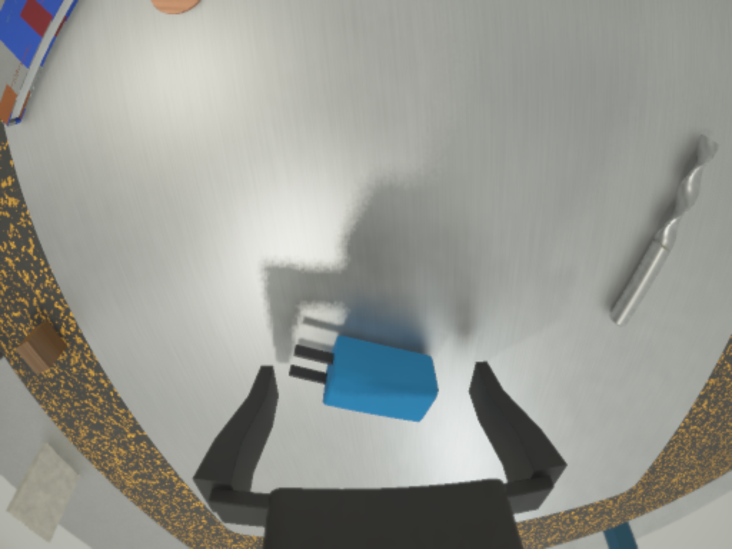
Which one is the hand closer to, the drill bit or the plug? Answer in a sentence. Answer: That would be the plug.
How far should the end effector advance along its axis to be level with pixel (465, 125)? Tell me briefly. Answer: Around 0.8cm forward.
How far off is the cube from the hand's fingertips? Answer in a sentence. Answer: I'd put it at 19.4cm.
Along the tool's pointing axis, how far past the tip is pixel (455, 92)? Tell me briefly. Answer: Around 0.8cm forward.
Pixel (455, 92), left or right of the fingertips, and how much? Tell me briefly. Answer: Around 2.7cm right.
